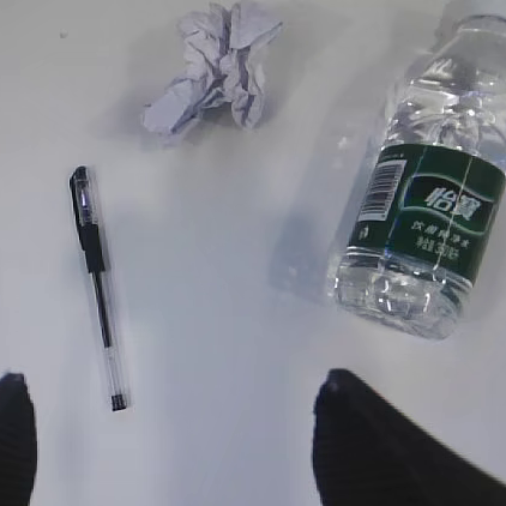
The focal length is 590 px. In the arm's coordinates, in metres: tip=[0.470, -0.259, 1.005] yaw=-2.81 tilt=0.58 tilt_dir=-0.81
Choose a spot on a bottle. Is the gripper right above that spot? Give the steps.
Bottle: at (432, 204)
Where the gripper would land: (263, 344)
Gap right in the image ≈ 0.082 m
Gap up in the image ≈ 0.065 m
Image right, in the arm's axes = (cos(yaw), sin(yaw)) = (cos(-2.81), sin(-2.81)) = (-0.946, -0.326)
Image up, in the arm's axes = (-sin(yaw), cos(yaw)) = (0.326, -0.946)
Move = gap right × image right + gap up × image up = 0.082 × (-0.946, -0.326) + 0.065 × (0.326, -0.946) = (-0.056, -0.088) m
New position = tip + move = (0.470, -0.259) + (-0.056, -0.088) = (0.414, -0.347) m
Length of the move = √((-0.056)² + (-0.088)²) = 0.104 m
Lined up (within 0.02 m)? 0.104 ≥ 0.02, so no
